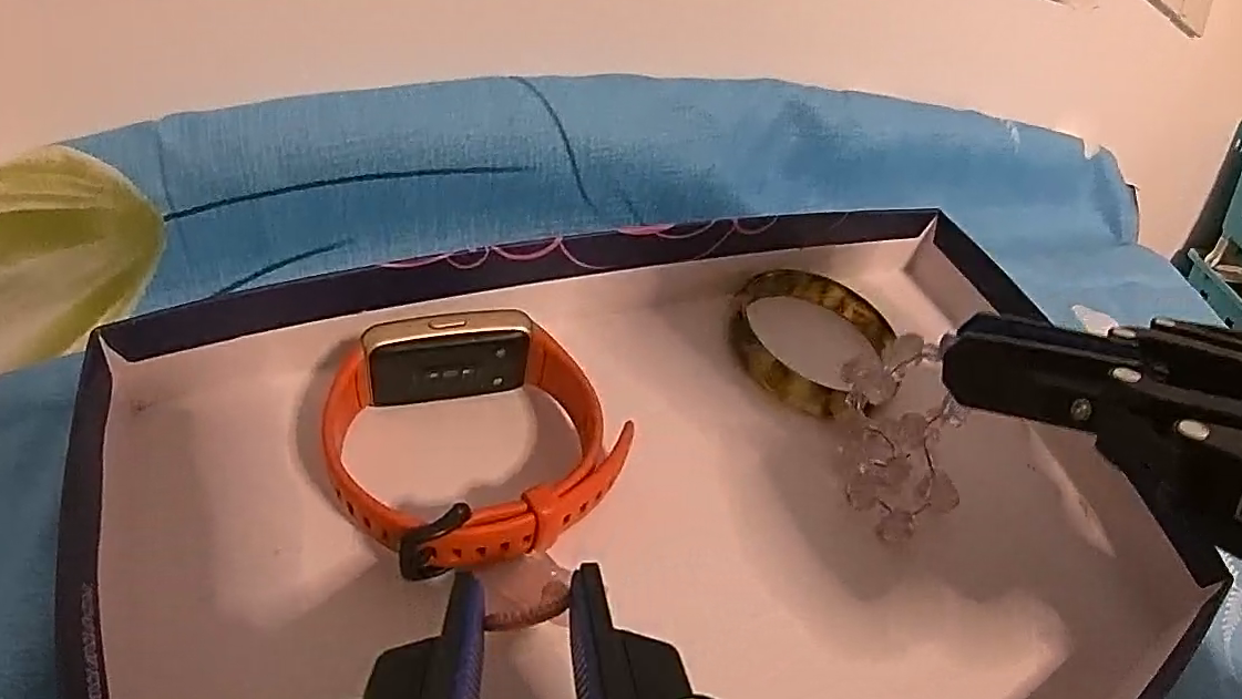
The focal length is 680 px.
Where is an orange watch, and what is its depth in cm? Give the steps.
Location: (482, 352)
Opposite edges: (366, 331), (554, 541)
Span in the image = √((554 − 366)² + (541 − 331)²) = 282 px
Real span ≈ 6.7 cm
Depth = focal length × real span / span in the image = 680 × 6.7 / 282 = 16.2 cm
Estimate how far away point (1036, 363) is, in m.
0.125
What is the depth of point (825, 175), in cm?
28.2
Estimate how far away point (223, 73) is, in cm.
19.8
